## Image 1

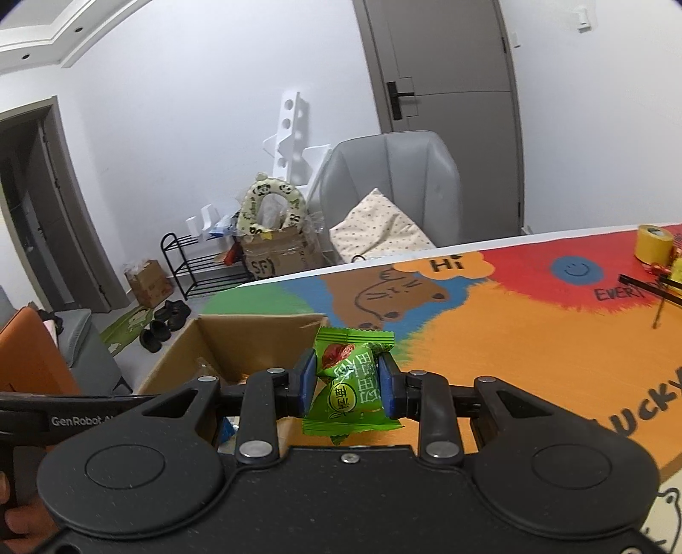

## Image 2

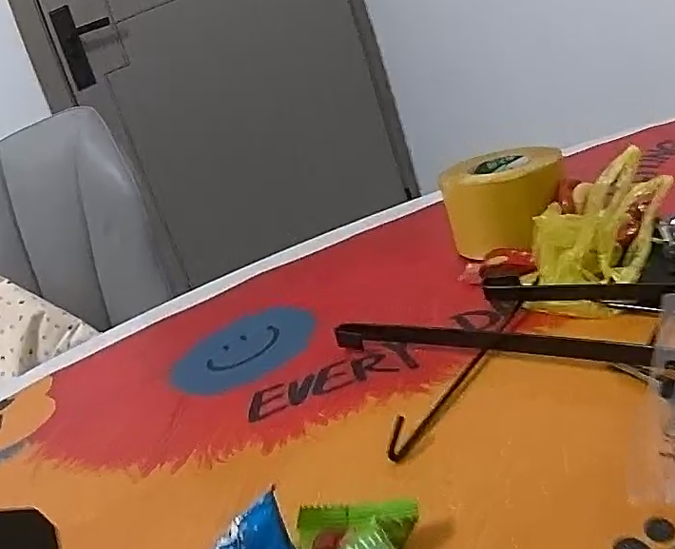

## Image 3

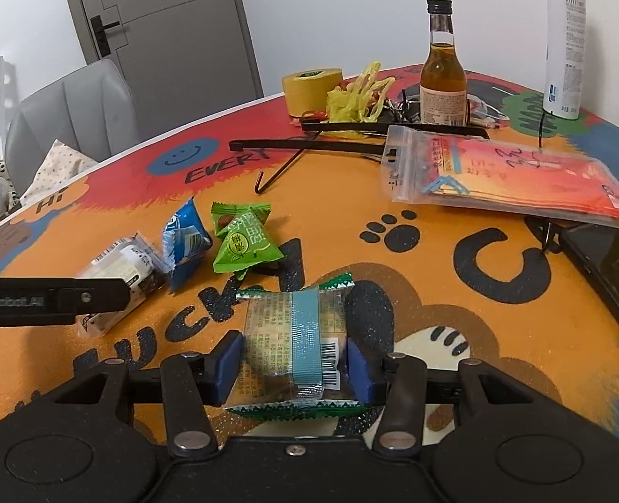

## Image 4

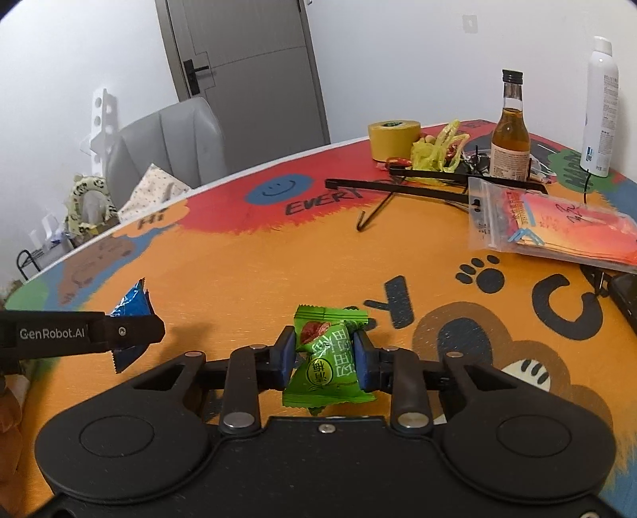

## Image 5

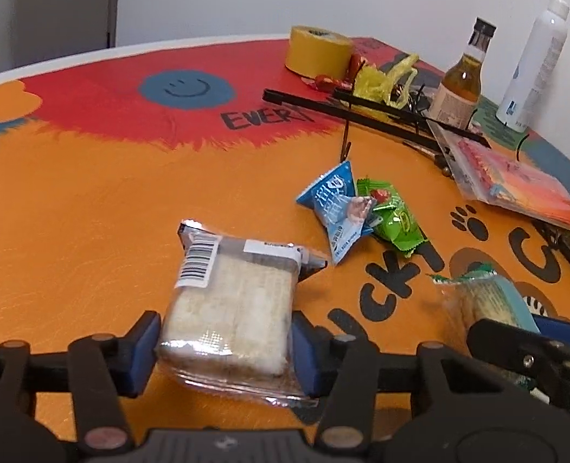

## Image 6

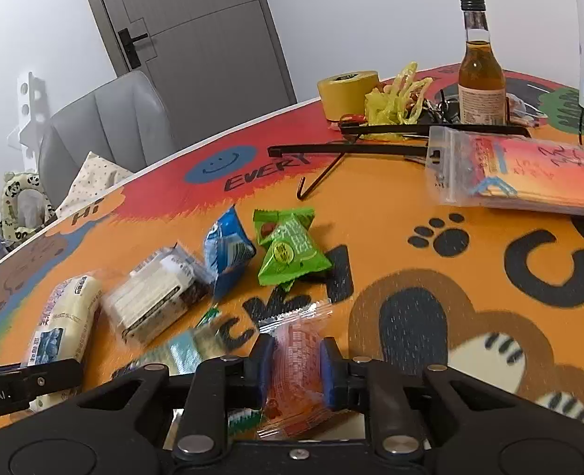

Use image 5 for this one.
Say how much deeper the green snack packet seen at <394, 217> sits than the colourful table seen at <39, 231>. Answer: about 5.4 cm
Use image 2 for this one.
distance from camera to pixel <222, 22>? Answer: about 183.5 cm
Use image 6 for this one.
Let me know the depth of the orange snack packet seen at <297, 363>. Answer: about 12.8 cm
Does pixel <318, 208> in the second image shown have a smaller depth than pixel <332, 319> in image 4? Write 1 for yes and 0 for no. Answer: 0
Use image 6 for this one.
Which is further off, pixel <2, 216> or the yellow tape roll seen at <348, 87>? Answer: pixel <2, 216>
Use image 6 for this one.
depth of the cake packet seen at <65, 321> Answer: about 20.2 cm
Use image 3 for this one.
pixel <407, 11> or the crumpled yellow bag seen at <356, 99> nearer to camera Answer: the crumpled yellow bag seen at <356, 99>
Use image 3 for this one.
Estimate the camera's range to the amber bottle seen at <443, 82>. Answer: about 30.4 cm
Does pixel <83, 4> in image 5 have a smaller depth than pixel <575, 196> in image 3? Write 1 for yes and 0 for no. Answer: 0
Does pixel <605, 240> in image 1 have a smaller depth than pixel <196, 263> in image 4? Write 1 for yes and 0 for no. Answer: 0
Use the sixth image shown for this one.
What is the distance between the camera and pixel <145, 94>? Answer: about 88.8 cm
